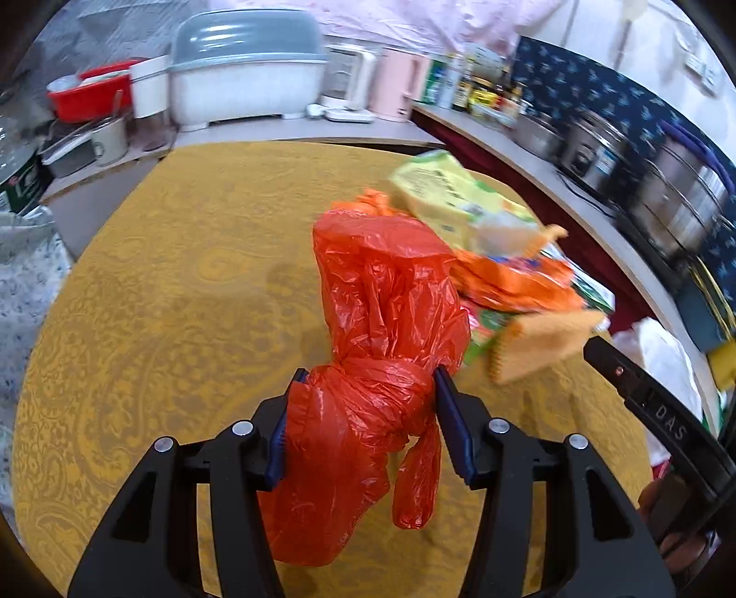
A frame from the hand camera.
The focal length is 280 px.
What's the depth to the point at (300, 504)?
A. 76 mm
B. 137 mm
A
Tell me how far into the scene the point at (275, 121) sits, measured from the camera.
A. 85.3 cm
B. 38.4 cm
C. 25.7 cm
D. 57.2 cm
D
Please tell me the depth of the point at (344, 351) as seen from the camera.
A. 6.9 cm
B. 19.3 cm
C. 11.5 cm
C
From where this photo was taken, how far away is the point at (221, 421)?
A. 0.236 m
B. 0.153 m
B
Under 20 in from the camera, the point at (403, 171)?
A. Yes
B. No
A
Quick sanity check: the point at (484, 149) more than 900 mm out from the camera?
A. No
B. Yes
A
